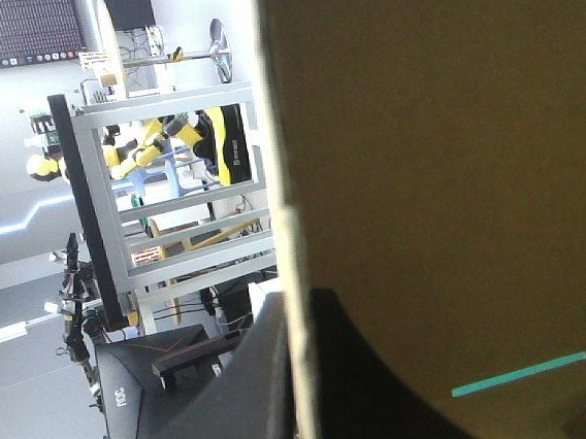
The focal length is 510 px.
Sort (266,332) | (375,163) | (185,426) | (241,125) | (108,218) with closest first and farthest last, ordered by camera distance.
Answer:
(185,426), (266,332), (375,163), (108,218), (241,125)

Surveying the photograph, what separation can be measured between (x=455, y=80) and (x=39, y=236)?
191.47 inches

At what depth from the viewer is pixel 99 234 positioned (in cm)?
168.5

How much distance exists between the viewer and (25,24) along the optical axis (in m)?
4.33

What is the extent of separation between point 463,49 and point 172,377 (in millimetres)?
1608

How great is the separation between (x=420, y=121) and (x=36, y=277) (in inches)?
188.59

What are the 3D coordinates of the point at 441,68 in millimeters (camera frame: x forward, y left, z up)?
(164, -48, 49)

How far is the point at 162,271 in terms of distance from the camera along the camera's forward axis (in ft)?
6.07

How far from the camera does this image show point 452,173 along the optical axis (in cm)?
17.4

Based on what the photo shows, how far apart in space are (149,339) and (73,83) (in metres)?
3.39

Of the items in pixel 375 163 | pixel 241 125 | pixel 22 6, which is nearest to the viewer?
pixel 375 163

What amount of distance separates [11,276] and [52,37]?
2.07m

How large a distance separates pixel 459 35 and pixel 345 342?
0.384ft

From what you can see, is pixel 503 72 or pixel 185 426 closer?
pixel 185 426

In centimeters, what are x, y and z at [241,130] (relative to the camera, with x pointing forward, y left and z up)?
(294.8, 29.7, 52.1)

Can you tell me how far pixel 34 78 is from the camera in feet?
14.35

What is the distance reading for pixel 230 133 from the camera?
298.1 cm

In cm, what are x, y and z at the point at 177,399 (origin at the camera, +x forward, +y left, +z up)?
(158.3, 34.6, -54.2)

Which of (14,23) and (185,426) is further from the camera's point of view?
(14,23)

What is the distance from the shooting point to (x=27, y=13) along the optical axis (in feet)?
14.16

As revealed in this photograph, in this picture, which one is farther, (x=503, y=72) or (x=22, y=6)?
(x=22, y=6)

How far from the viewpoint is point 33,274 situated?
437.9cm

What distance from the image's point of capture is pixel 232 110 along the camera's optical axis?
9.631ft
